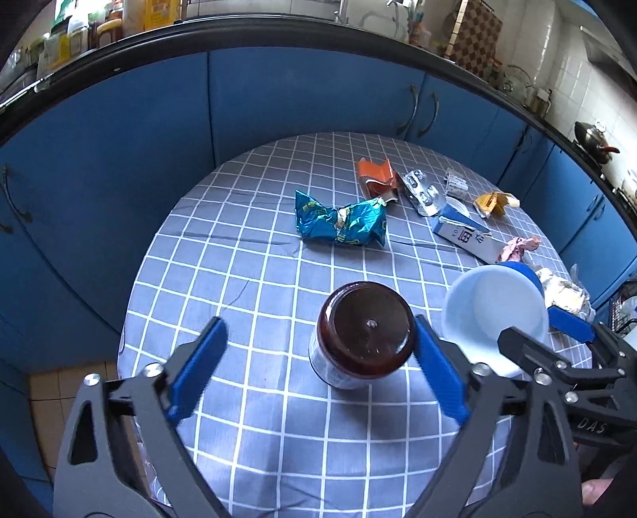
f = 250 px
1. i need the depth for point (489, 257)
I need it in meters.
About 0.221 meters
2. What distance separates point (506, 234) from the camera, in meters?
About 0.277 meters
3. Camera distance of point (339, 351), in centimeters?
About 8.9 centimeters
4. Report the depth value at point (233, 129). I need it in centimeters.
About 29.4 centimeters
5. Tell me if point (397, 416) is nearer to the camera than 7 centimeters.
No
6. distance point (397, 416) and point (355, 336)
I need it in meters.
About 0.089 meters
